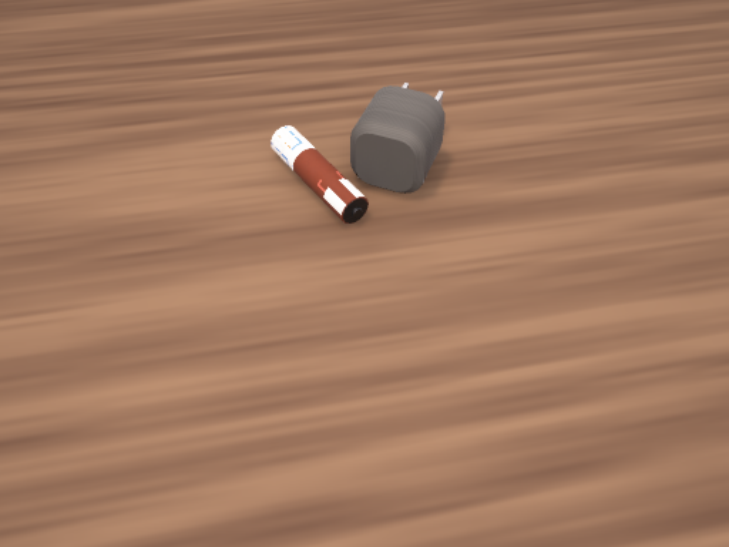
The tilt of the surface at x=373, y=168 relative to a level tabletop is 90°.
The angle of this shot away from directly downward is 42°.
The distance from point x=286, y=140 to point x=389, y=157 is 3.8cm.
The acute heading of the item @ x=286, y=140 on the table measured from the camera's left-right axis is 55°.
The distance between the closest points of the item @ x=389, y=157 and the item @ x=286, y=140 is 0.5cm.
